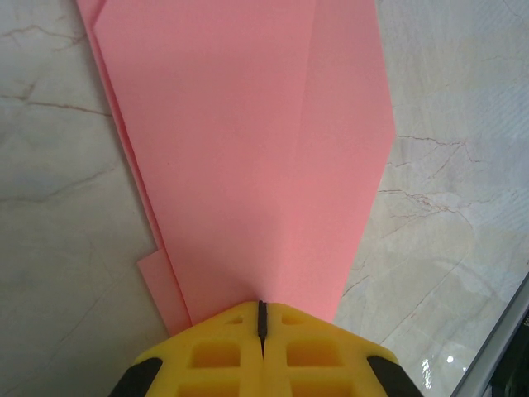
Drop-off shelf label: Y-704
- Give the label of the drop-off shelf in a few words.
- Y-704
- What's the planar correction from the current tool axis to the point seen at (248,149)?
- Left by 4 mm / up by 46 mm.
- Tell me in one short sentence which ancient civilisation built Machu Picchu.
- The Inca built Machu Picchu.
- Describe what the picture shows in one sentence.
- A yellow gripper is at the edge of a flat, folded pink item that looks like paper or card, lying on a pale marbled surface with brownish veins.
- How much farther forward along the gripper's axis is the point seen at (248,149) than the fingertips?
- 16 mm.
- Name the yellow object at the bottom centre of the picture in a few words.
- The gripper's yellow fingers
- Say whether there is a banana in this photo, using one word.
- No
